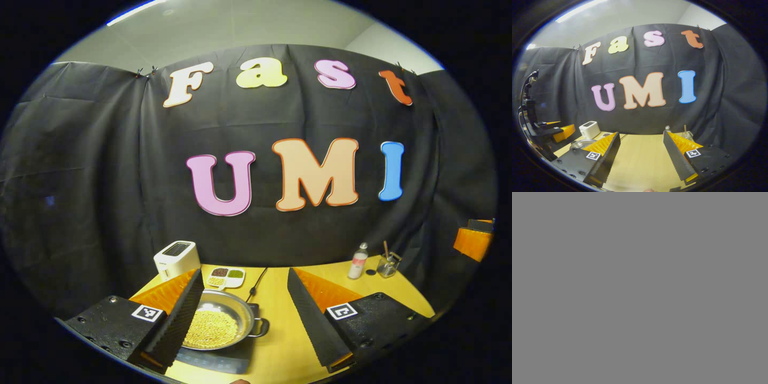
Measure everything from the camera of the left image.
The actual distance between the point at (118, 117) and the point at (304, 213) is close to 103.2 centimetres.
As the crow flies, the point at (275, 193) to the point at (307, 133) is 29.8 centimetres.
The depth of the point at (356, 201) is 61.6 centimetres.
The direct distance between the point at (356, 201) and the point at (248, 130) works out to 54.7 centimetres.
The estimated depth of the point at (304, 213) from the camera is 65.0 centimetres.
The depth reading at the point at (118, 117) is 57.5 centimetres.
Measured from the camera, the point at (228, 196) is 67.7 centimetres away.
